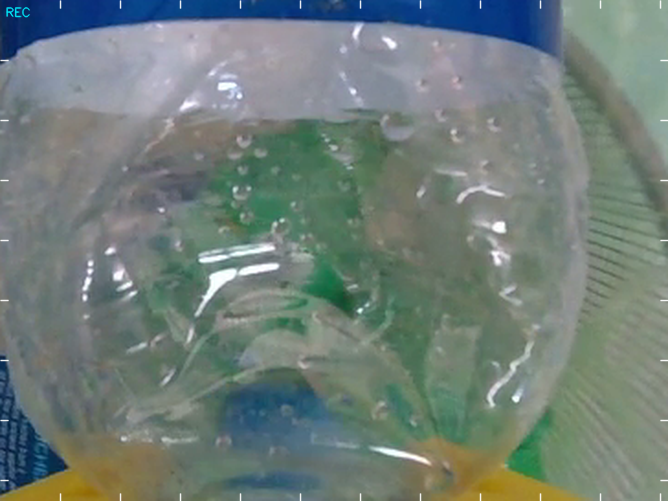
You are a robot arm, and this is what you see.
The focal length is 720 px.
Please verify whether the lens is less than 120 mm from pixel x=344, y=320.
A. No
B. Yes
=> B.
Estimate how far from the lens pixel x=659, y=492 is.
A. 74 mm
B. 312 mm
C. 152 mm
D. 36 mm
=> C.
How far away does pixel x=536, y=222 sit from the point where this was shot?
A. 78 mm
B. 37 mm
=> A.
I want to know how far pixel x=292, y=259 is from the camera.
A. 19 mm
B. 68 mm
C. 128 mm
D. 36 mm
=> B.
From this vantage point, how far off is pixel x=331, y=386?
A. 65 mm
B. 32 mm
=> A.
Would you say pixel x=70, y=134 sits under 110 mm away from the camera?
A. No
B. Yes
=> B.
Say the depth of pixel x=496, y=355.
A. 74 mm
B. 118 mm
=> A.
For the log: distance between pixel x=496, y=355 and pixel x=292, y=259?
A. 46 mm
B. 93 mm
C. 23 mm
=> C.
